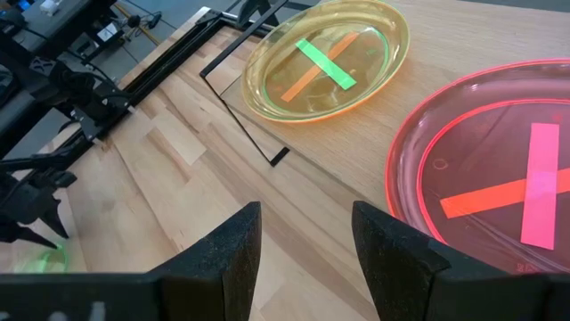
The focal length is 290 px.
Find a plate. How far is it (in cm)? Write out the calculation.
Location: (327, 58)
Endpoints: (243, 97), (406, 24)
Span in the image = √((406 - 243)² + (97 - 24)²) = 179 px
Physical span ≈ 15.8 cm
Distance = focal length × physical span / span in the image = 290 × 15.8 / 179 = 25.6 cm
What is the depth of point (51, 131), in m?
0.80
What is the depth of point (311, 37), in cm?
29.9
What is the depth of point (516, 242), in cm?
14.2
